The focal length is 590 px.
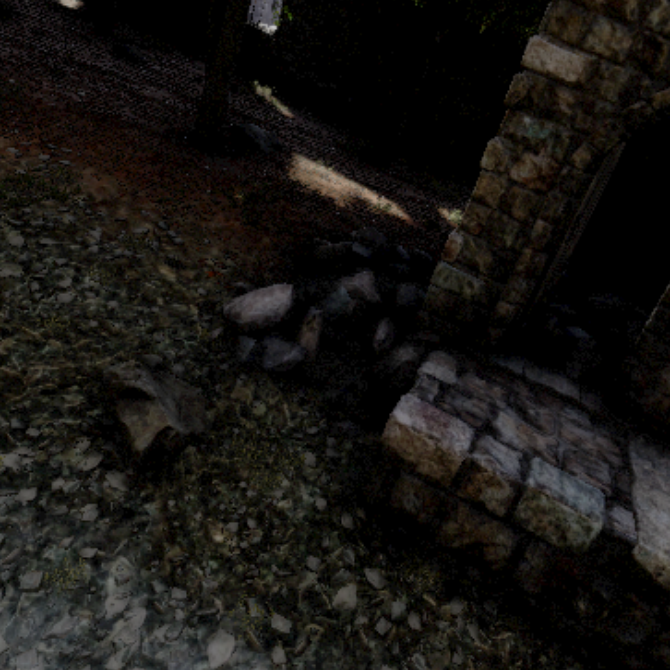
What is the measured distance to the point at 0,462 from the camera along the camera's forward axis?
5.86 m

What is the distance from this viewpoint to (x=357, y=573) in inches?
238

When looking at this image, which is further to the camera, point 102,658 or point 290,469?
point 290,469

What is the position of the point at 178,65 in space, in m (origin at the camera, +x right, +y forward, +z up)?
(-4.76, 18.27, 8.39)

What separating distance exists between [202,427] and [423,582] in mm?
2842

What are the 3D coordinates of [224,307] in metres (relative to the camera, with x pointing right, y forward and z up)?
(-1.44, 8.16, 0.41)

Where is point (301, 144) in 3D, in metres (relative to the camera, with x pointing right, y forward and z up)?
(-0.81, 15.30, 5.03)

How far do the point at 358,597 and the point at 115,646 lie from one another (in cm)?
210

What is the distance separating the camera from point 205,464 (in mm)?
6491

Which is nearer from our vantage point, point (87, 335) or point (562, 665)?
point (562, 665)

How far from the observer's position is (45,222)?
850cm

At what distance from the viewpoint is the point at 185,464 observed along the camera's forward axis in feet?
21.1

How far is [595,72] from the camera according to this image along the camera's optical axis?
6.21m

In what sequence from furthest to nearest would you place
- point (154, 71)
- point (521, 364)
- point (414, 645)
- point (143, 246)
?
point (154, 71) > point (143, 246) > point (521, 364) > point (414, 645)

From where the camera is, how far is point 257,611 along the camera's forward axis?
547 centimetres

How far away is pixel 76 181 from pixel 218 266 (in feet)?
8.53

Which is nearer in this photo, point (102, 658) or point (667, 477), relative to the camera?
point (102, 658)

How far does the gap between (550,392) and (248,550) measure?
13.8 ft

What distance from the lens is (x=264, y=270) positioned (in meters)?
9.08

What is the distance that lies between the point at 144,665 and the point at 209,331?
3887 millimetres

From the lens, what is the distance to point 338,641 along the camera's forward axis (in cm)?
554

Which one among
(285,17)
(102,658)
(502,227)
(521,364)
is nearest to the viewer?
(102,658)

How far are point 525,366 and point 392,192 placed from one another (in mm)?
7727
